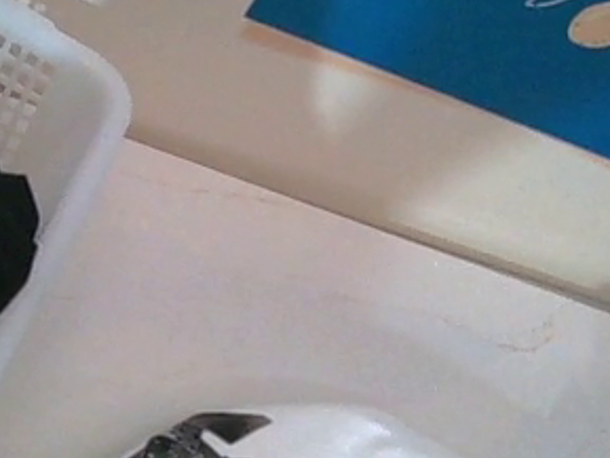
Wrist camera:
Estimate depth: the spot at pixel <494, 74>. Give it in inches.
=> 21.2 in
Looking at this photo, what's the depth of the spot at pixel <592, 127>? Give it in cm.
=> 58.0 cm
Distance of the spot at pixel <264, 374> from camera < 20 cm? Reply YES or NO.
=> NO
